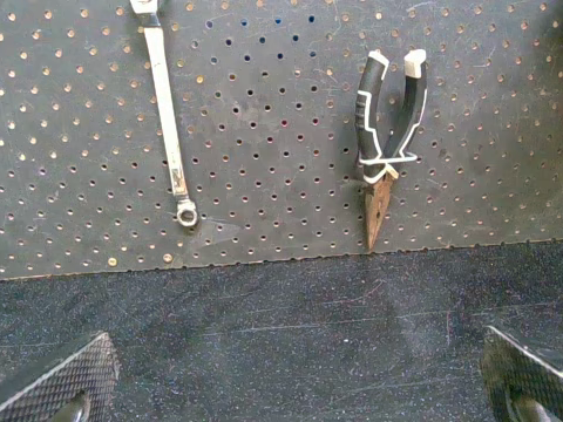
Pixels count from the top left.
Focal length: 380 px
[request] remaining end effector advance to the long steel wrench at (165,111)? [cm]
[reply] 23.5 centimeters
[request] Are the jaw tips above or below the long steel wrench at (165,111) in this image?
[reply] below
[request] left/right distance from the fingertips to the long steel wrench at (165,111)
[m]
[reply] left 0.114 meters
